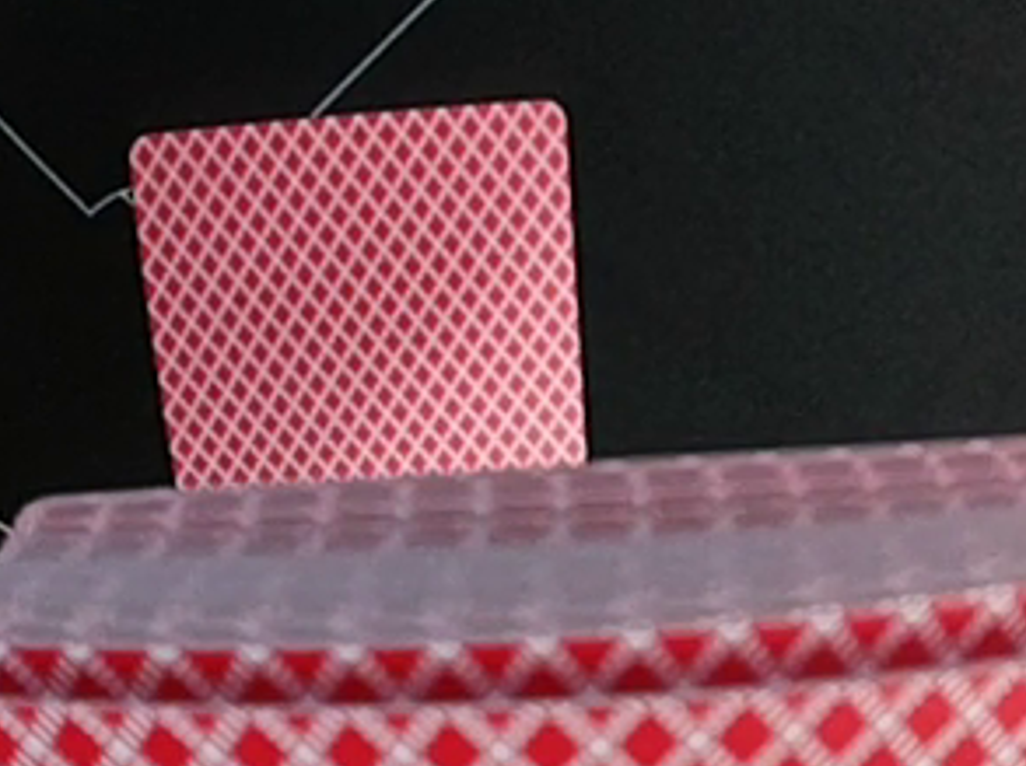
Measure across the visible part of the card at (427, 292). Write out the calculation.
True size ≈ 6.3 cm
Edges: (153, 311), (576, 283)
Size in the image = √((576 - 153)² + (311 - 283)²) = 424 px
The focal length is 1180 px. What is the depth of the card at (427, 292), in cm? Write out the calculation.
Distance from the camera = focal length · true size / size in the image = 1180 · 6.3 / 424 = 17.5 cm
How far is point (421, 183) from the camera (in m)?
0.167
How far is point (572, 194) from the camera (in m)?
0.171
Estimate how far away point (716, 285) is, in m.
0.177
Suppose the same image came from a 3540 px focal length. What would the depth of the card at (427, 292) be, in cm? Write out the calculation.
Distance from the camera = focal length · true size / size in the image = 3540 · 6.3 / 424 = 52.6 cm
